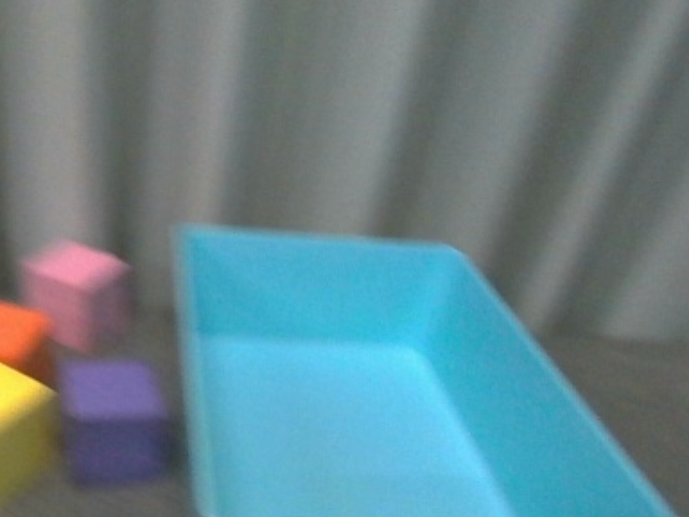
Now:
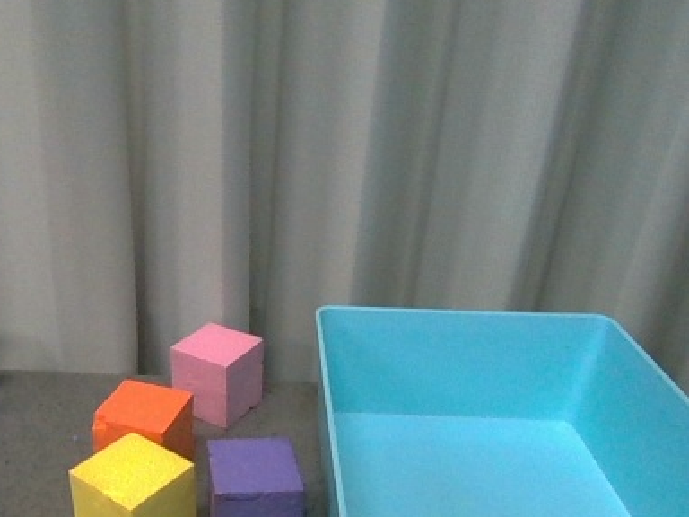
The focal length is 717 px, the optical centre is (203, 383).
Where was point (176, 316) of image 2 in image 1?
[32, 234]
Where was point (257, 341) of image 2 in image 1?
[118, 263]
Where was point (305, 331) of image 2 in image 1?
[168, 254]
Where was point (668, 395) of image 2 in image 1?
[504, 323]
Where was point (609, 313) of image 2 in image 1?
[456, 245]
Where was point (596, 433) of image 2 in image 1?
[440, 359]
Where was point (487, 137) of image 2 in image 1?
[351, 62]
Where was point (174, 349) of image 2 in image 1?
[31, 269]
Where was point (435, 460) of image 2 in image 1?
[292, 384]
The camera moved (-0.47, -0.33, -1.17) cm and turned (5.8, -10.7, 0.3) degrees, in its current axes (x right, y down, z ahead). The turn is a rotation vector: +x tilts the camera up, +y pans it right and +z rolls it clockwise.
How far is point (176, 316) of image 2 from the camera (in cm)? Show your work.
Same point in image 1: (32, 234)
Lens distortion: small
Corrected for the turn = (32, 234) rotated by (-5.8, 10.7, -0.3) degrees = (170, 312)
Parallax in x = 170 - 176 = -6 px, too small to triangulate
Depth ~ 71.0 cm
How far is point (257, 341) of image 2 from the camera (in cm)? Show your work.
Same point in image 1: (118, 263)
Lens distortion: small
Corrected for the turn = (118, 263) rotated by (-5.8, 10.7, -0.3) degrees = (252, 337)
Parallax in x = 252 - 257 = -5 px, too small to triangulate
Depth ~ 64.0 cm
